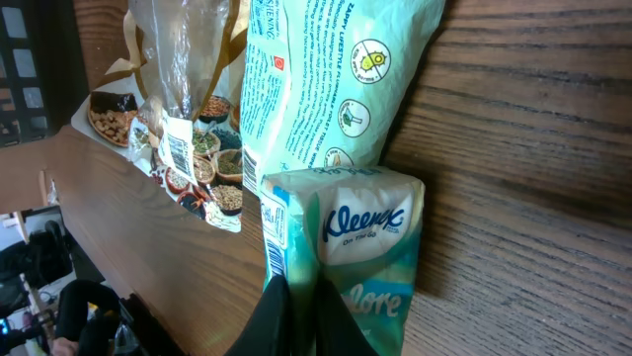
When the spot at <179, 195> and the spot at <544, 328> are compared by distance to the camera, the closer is the spot at <544, 328>.
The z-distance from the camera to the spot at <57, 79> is 34.2 cm.
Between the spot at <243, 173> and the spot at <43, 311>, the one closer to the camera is the spot at <243, 173>.
